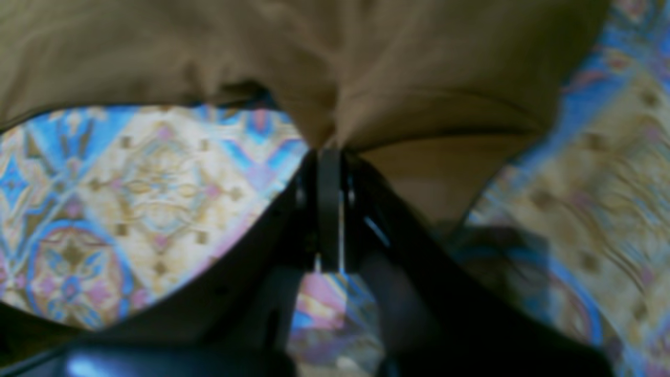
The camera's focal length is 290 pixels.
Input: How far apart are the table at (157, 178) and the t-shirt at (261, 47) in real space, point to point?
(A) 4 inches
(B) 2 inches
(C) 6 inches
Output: (A)
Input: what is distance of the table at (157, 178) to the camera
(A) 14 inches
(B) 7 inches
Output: (B)
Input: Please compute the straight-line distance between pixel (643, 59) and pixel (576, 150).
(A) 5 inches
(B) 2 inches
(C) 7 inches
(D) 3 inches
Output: (B)
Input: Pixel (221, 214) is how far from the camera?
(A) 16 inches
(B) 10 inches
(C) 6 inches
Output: (C)
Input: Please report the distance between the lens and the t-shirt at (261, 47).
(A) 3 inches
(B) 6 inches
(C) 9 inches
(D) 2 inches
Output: (B)
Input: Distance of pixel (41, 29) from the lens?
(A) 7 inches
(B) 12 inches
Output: (A)
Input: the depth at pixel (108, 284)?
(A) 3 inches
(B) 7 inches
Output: (B)
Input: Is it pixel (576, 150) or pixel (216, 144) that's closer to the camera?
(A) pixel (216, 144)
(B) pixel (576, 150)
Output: (B)
